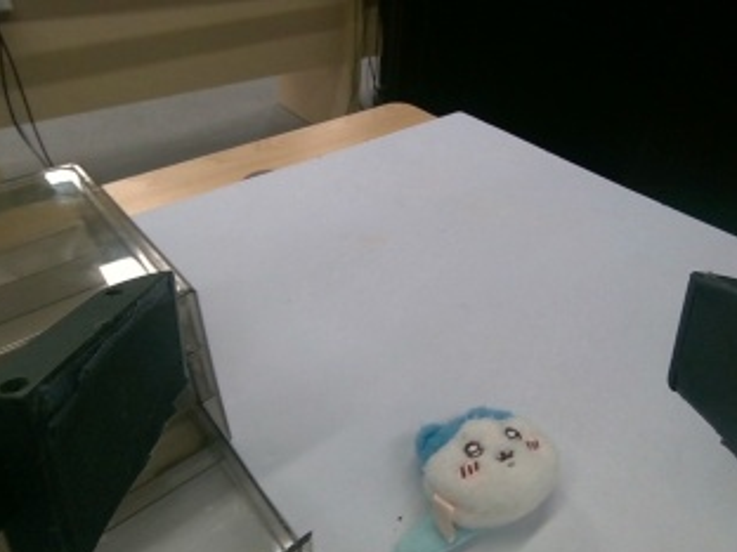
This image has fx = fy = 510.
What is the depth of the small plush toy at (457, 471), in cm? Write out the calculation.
Actual size: about 4.7 cm
Edges: (435, 426), (486, 530)
Apparent size = sqrt((486 - 435)^2 + (530 - 426)^2) = 116 px
Distance = focal length * actual size / apparent size = 510 * 4.7 / 116 = 20.7 cm
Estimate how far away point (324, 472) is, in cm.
24.2
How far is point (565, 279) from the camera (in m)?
0.365
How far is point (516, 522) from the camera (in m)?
0.228
